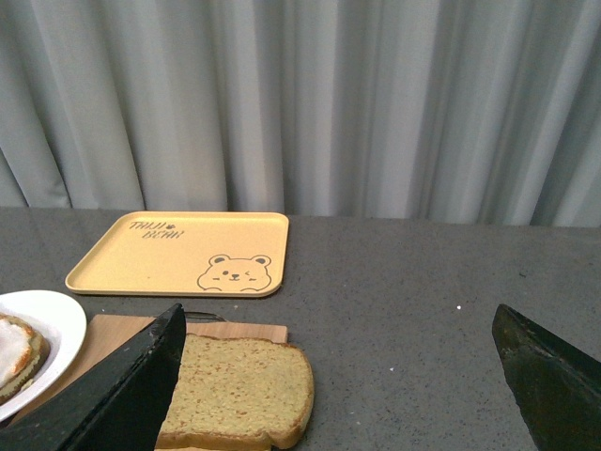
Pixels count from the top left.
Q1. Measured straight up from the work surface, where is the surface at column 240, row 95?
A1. 0.222 m.

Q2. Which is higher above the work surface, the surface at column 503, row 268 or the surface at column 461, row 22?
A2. The surface at column 461, row 22.

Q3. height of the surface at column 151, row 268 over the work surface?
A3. 0.000 m.

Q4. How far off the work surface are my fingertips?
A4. 0.266 m.

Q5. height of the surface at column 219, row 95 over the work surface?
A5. 0.219 m.

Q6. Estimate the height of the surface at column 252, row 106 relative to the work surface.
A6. 0.205 m.

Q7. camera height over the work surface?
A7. 0.336 m.

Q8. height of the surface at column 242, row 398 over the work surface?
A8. 0.029 m.

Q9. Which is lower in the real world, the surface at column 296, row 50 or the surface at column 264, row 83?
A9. The surface at column 264, row 83.

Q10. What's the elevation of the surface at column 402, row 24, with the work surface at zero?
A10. 0.326 m.

